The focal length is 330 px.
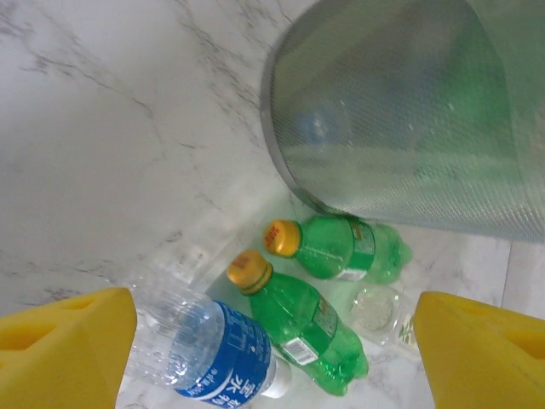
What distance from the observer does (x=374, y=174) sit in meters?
0.226

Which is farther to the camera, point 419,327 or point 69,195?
point 69,195

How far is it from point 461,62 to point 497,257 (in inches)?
23.09

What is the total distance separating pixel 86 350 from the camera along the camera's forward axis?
7.3cm

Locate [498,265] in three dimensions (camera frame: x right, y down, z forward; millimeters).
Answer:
(420, 115, 610)

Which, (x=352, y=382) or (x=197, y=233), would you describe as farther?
(x=352, y=382)

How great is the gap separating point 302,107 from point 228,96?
69mm

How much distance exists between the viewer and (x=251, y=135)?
29.5 centimetres

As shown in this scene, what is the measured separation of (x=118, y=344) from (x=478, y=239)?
61.4 cm

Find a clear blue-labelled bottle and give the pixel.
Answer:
[209, 349]

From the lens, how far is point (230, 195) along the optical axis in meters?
0.283

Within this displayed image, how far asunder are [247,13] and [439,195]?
0.224 metres

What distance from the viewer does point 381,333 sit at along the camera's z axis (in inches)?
12.63

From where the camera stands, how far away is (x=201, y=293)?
0.268 m

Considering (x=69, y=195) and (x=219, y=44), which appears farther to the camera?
(x=219, y=44)

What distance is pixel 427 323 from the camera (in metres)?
0.087

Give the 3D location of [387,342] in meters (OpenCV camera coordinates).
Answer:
(0.111, 0.134, 0.318)

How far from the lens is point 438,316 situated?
0.081m
